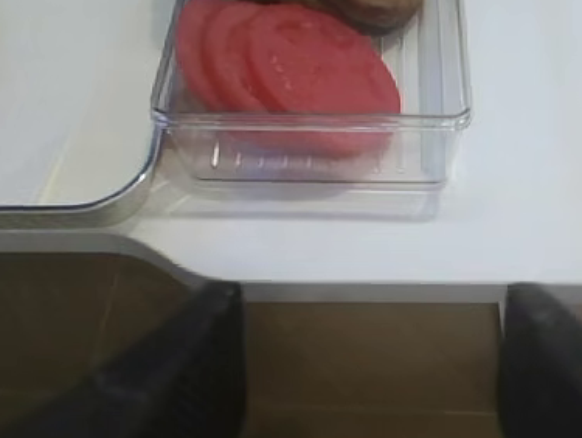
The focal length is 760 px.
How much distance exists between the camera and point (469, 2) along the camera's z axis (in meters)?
0.415

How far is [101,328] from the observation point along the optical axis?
4.301ft

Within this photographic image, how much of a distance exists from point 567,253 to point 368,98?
11.6cm

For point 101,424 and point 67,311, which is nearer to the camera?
point 101,424

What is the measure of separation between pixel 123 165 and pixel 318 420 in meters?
0.942

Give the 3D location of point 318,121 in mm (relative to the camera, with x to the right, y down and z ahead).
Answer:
(11, -39, 307)

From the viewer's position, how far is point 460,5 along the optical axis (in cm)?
37.4

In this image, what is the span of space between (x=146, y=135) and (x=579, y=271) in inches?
8.26

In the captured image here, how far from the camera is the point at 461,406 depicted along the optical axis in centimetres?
121.8

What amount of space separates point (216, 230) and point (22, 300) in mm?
1107

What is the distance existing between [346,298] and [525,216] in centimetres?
8.8

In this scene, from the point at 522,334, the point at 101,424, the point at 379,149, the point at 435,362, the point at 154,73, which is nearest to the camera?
the point at 101,424

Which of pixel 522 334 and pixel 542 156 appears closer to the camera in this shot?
pixel 522 334

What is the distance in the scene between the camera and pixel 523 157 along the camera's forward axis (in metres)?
0.350

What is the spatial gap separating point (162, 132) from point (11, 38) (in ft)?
0.430

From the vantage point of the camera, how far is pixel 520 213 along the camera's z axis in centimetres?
33.2

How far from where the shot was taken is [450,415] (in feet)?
3.974

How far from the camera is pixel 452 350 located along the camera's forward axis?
1272mm

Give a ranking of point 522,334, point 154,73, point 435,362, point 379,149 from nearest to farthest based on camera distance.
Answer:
1. point 522,334
2. point 379,149
3. point 154,73
4. point 435,362

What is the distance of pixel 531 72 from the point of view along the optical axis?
38.1 centimetres

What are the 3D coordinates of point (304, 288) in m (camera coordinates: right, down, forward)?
(0.006, 0.029, 0.325)

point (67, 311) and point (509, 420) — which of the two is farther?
point (67, 311)

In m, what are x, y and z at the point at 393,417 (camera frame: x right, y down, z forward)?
(0.164, 0.316, 1.219)
